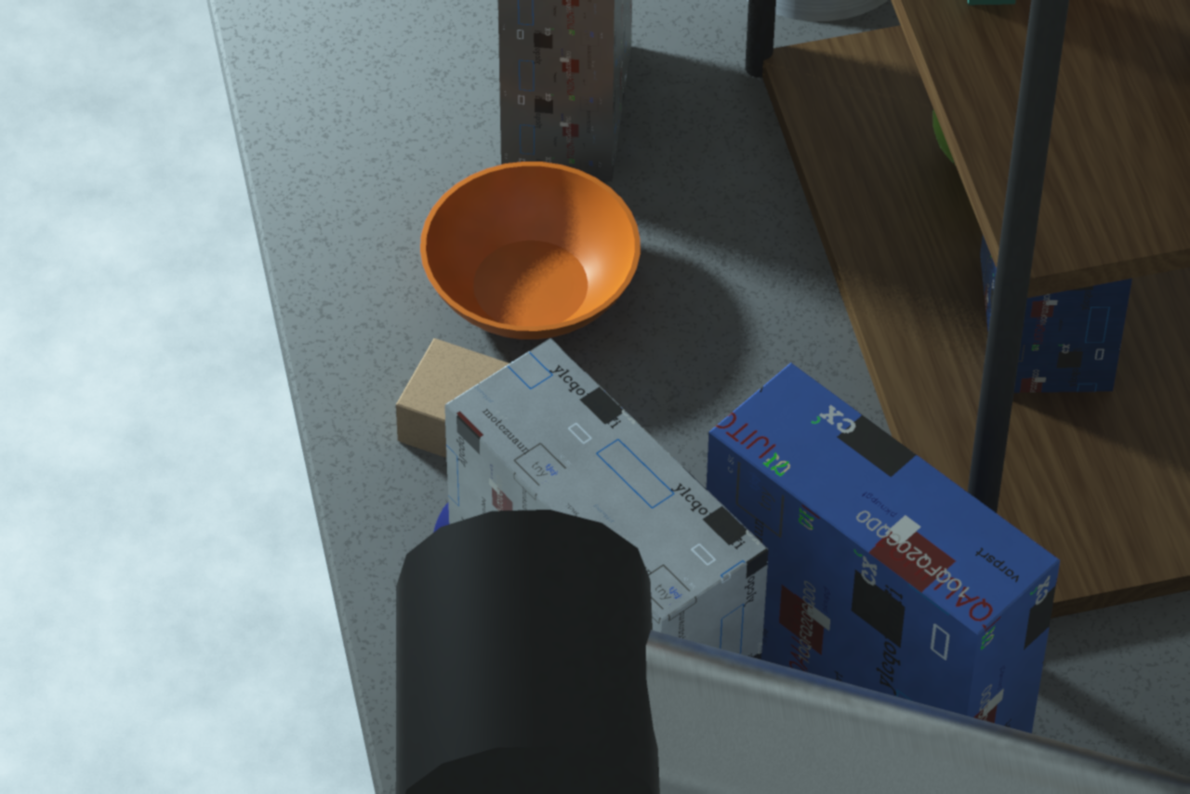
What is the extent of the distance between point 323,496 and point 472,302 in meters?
0.14

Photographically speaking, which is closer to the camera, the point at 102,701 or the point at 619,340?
the point at 619,340

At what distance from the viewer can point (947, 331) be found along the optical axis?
2.17m

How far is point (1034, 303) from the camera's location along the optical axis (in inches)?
82.17

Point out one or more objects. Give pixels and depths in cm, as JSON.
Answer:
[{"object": "bowl", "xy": [530, 249], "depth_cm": 221.7}]

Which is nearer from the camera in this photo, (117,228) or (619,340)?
(619,340)

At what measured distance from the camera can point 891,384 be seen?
7.052 feet

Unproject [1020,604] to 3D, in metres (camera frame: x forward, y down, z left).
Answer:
(1.835, 0.093, -0.190)

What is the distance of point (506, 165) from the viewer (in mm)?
2209

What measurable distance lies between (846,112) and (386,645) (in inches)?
16.66

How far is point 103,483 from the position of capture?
2.97m

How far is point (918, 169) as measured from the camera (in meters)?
2.24

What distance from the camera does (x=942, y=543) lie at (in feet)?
6.05

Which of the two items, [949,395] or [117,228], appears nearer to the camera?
[949,395]

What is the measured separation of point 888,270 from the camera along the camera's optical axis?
7.207 feet

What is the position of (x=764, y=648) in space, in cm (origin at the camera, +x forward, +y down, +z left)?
(197.2, 12.1, -8.1)

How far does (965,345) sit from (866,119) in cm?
16.5

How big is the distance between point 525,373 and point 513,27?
1.112ft
